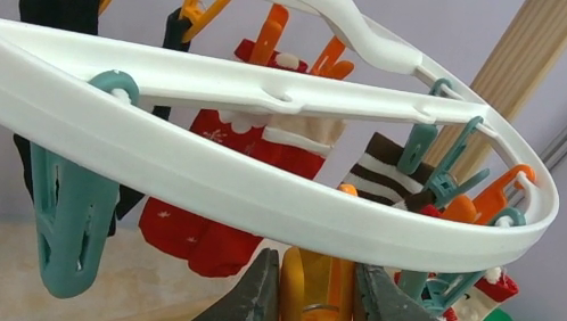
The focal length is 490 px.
Question: What's the range from the camera to the spot at pixel (151, 311)?
(1) 57 cm (2) 21 cm (3) 34 cm
Answer: (1)

Question: What is the distance between the camera and the teal clip at (73, 222)?
(1) 8 cm (2) 14 cm
Answer: (2)

Question: How far back from the lens is the spot at pixel (65, 113)?
(1) 15 cm (2) 10 cm
Answer: (2)

Question: Work out how far the spot at pixel (522, 104) is from the camera's viewpoint.
(1) 40 cm (2) 4 cm (3) 18 cm (4) 8 cm
Answer: (1)

